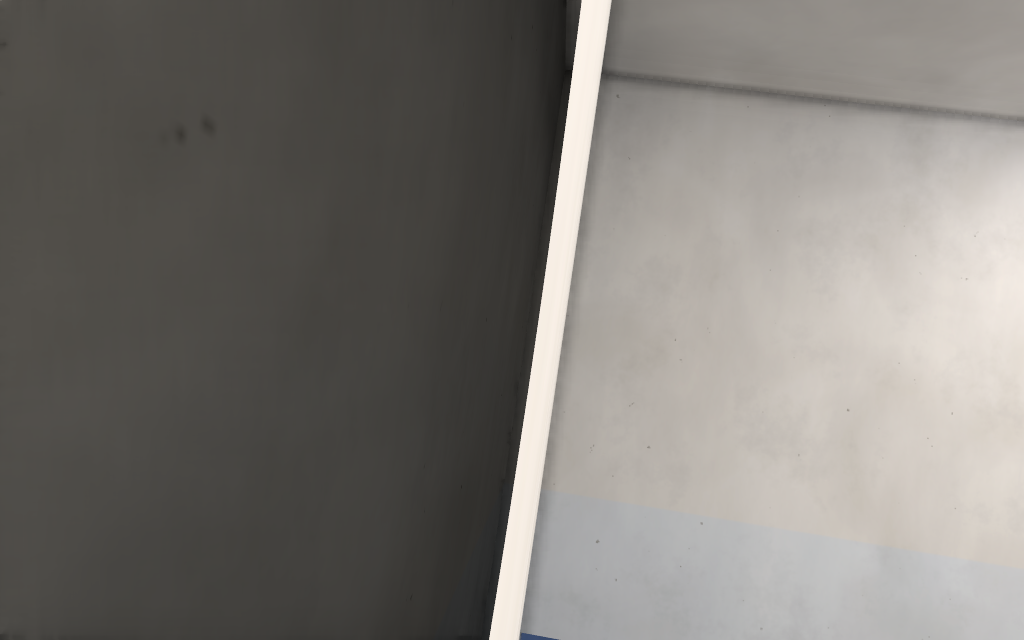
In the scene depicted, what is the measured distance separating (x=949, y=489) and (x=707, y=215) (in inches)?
36.79

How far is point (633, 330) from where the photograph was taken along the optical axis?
1.754m

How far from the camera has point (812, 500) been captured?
66.67 inches

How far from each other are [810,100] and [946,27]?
41.7 centimetres

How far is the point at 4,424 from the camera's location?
0.400 feet

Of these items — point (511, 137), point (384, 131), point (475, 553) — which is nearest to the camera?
point (384, 131)

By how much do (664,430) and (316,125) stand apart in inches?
63.31

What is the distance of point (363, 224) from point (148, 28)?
0.165m

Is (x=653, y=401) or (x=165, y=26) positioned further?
(x=653, y=401)

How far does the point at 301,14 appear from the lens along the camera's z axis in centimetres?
21.6

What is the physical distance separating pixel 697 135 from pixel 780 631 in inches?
52.00

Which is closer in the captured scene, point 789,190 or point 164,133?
point 164,133

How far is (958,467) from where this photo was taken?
1672 millimetres

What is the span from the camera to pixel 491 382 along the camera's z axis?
1.022 metres

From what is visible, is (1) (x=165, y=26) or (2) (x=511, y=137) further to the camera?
(2) (x=511, y=137)

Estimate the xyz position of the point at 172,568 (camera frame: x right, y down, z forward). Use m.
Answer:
(-0.097, 0.071, 0.187)

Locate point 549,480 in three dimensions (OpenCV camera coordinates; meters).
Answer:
(0.100, 0.430, 1.746)

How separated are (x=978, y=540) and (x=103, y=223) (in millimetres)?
2065

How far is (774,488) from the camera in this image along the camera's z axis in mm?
1702

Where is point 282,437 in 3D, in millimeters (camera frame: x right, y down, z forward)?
(-88, 45, 250)

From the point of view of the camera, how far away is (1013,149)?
1.710 metres

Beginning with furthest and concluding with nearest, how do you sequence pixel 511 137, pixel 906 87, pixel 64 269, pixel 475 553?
1. pixel 906 87
2. pixel 475 553
3. pixel 511 137
4. pixel 64 269

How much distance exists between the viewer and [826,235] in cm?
173.2
